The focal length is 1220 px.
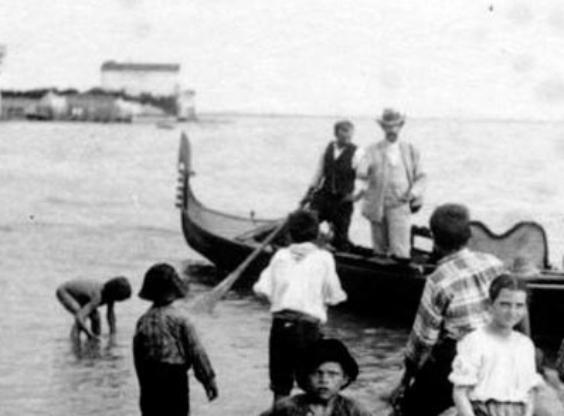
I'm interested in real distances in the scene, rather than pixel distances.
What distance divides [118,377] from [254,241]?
6245 millimetres

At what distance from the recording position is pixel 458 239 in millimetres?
6703

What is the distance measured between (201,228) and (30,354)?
6.71 meters

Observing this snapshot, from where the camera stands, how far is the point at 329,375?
507 centimetres

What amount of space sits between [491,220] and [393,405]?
3239 centimetres

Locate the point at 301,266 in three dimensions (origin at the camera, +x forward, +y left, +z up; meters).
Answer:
(8.01, -0.13, -0.38)

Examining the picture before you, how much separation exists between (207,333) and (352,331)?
5.86ft

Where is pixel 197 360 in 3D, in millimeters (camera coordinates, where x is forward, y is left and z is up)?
(7507, 511, -930)

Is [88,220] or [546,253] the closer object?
[546,253]

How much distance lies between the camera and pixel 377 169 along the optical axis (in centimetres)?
1374

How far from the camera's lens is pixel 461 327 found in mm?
6777

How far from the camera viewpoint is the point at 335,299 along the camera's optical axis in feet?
26.5

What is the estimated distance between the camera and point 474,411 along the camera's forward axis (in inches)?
240

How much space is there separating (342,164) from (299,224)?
22.4ft

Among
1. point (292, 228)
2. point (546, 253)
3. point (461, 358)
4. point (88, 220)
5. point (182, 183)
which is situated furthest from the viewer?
point (88, 220)

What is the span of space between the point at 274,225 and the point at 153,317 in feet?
35.2

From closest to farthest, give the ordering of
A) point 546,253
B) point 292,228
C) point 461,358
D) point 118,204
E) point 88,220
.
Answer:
point 461,358 → point 292,228 → point 546,253 → point 88,220 → point 118,204

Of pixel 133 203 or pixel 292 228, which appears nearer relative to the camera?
pixel 292 228

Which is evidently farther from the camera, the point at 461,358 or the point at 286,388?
the point at 286,388

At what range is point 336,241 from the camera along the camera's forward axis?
50.3ft

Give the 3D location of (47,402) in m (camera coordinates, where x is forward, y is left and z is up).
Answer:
(10.79, 2.02, -1.69)

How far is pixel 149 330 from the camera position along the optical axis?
754cm

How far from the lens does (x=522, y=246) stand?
13037mm
